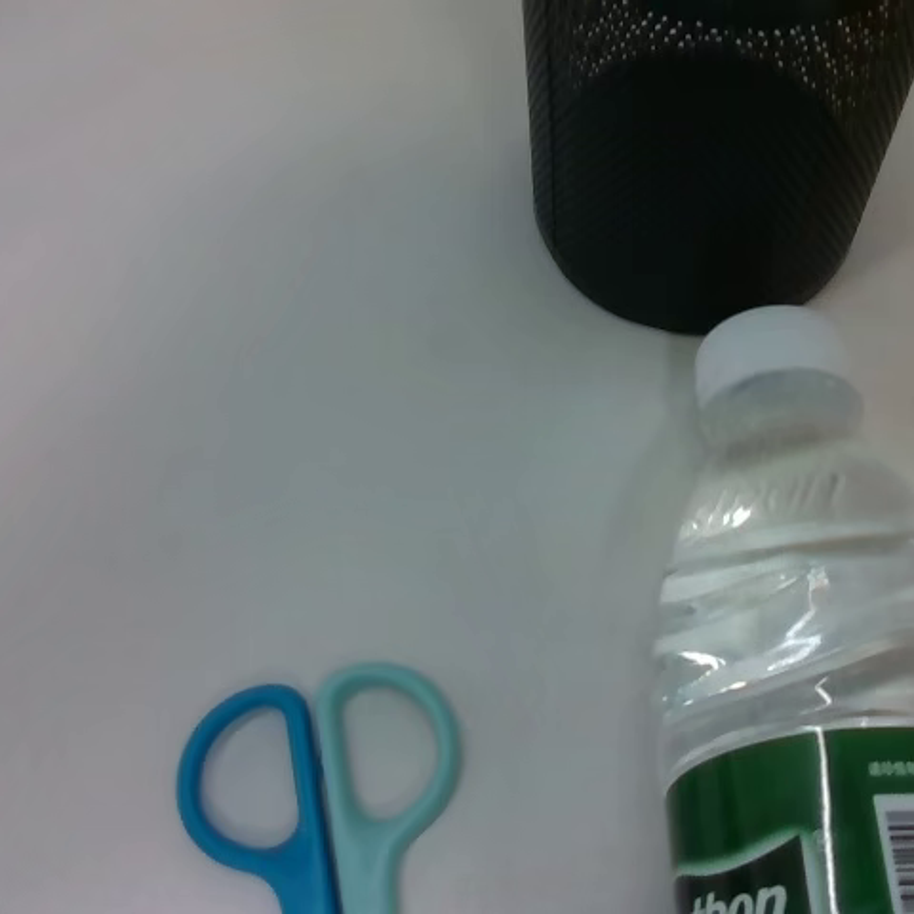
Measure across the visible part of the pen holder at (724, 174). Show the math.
Real size ≈ 7.3 cm
Edges: (532, 167), (878, 167)
Size in pixels = 878 - 532 = 346 px
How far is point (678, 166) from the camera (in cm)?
21.2
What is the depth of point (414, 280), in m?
0.270
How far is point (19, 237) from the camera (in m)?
0.274
